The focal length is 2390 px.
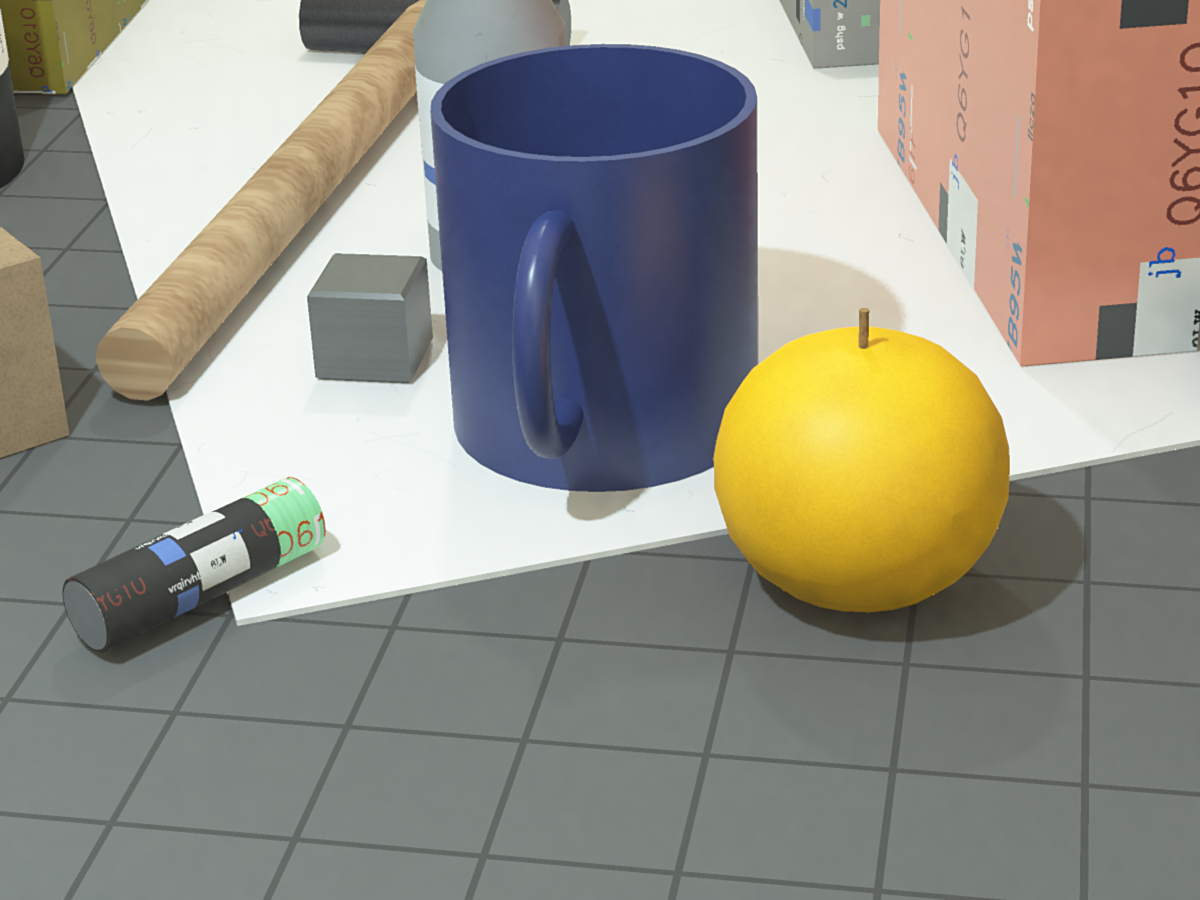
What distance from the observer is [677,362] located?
2.164 ft

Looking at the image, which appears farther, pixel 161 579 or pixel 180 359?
pixel 180 359

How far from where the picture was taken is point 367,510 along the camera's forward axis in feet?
2.196

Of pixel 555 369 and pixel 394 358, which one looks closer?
pixel 555 369

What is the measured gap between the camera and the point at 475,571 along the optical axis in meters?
0.639

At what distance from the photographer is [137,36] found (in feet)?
3.383

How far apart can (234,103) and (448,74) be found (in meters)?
0.213

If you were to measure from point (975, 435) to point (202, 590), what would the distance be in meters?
0.202

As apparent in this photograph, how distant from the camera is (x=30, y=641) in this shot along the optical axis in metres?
0.620

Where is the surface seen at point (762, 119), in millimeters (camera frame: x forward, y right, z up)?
(919, 62, 127)

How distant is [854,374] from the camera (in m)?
0.587

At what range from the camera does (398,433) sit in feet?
2.324

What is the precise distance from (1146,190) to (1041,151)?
0.036 meters

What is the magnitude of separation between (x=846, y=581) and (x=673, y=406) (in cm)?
9.7

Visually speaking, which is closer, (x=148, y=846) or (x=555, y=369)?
(x=148, y=846)

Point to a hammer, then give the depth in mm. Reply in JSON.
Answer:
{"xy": [273, 194], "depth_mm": 810}

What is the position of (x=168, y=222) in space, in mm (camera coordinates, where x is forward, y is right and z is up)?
(853, -154, 81)

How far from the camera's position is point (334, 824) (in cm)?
54.9

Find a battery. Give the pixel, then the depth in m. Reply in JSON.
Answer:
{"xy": [193, 564], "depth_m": 0.616}
